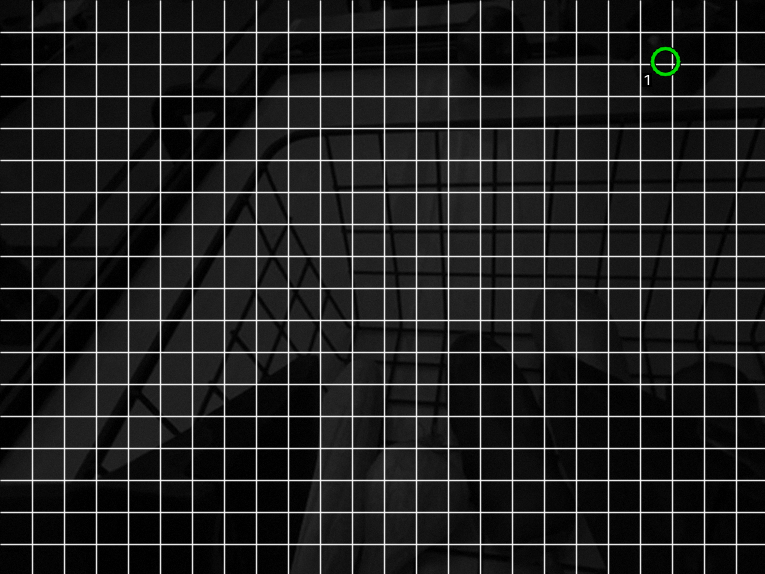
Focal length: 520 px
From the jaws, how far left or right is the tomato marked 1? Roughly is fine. right by 0.20 m
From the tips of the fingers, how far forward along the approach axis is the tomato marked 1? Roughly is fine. 0.32 m
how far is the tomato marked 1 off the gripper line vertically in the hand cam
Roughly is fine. up by 0.09 m
